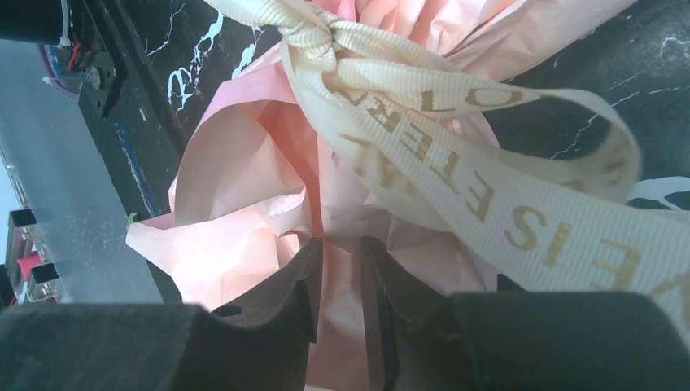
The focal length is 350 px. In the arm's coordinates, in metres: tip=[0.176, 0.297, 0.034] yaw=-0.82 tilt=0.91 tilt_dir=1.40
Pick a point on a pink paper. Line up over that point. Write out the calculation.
Pink paper: at (269, 191)
Spot straight below the gripper: (341, 244)
Gap right in the image ≈ -0.016 m
Gap up in the image ≈ 0.024 m
Image right, in the arm's axes = (cos(yaw), sin(yaw)) = (cos(-0.82), sin(-0.82)) = (0.682, -0.731)
Image up, in the arm's axes = (-sin(yaw), cos(yaw)) = (0.731, 0.682)
Move = gap right × image right + gap up × image up = -0.016 × (0.682, -0.731) + 0.024 × (0.731, 0.682) = (0.007, 0.028) m
Target = tip + move = (0.176, 0.297) + (0.007, 0.028) = (0.183, 0.325) m
Distance to move = √(0.007² + 0.028²) = 0.029 m
Lined up before the move (within 0.02 m)? 0.029 ≥ 0.02, so no
